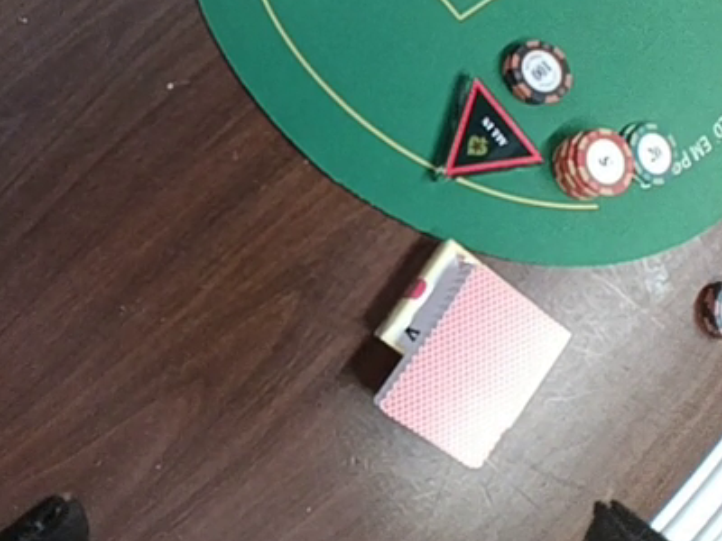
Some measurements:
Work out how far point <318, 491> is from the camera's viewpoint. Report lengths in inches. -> 13.0 inches.
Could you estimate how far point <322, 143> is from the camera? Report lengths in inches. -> 13.1 inches.
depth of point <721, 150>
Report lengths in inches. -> 14.6 inches.
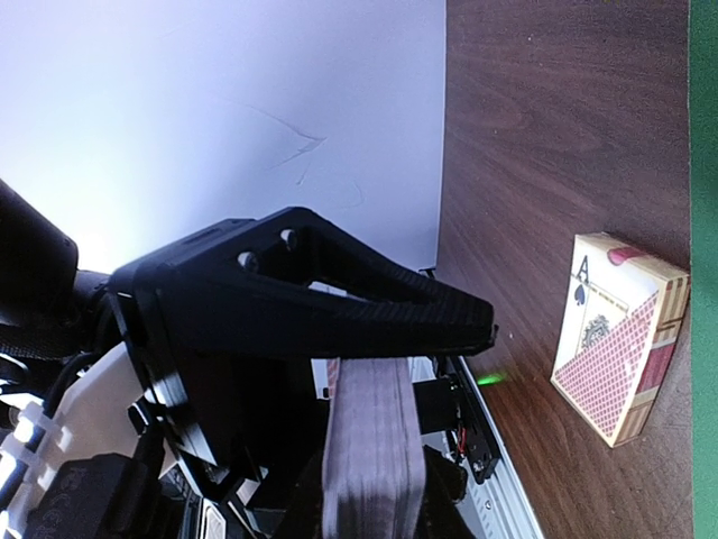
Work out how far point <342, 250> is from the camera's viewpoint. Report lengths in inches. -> 4.7 inches.
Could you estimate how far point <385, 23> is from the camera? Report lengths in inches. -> 14.6 inches.
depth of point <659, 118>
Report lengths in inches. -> 4.9 inches.
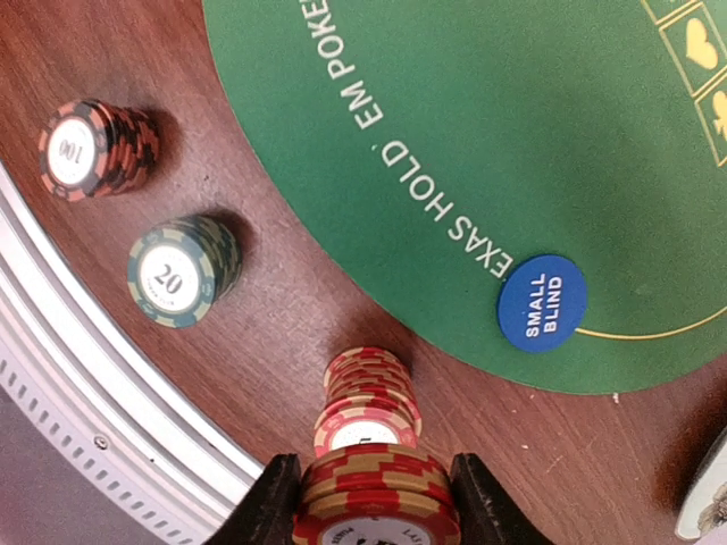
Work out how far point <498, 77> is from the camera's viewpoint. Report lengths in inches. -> 5.8 inches.
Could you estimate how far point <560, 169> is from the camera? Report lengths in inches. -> 6.2 inches.
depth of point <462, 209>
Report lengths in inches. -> 6.3 inches.
